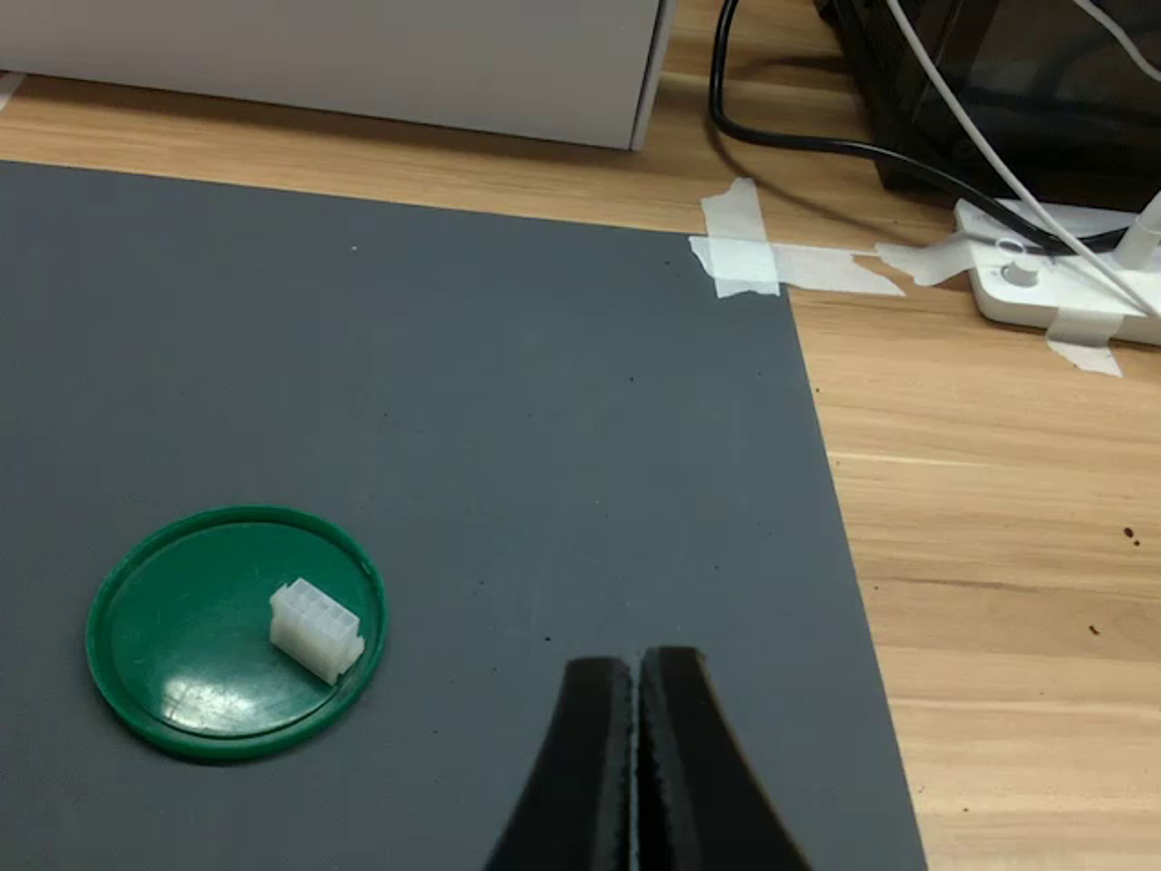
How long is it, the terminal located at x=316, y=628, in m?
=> 0.031 m
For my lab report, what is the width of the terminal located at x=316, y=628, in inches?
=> 0.8 in
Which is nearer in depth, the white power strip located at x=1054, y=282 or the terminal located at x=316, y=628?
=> The terminal
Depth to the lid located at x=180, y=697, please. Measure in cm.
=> 31.9 cm
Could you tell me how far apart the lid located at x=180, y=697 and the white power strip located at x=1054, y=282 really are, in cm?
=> 40.6 cm
